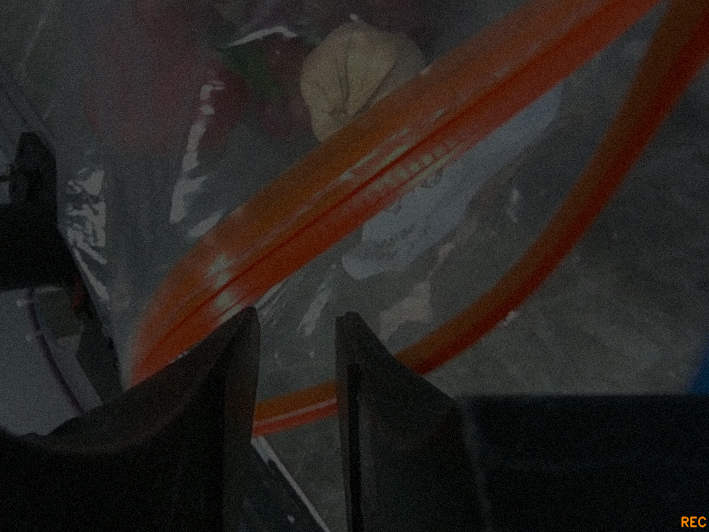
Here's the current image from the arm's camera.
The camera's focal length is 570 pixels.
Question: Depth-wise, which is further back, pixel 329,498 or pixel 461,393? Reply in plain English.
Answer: Pixel 329,498.

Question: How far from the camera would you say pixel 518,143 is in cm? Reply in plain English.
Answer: I'd say 21.0 centimeters.

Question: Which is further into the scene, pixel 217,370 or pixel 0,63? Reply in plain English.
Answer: It would be pixel 0,63.

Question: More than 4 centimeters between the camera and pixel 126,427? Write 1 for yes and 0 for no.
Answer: 1

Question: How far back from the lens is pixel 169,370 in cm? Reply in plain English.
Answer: Approximately 9.8 centimeters.

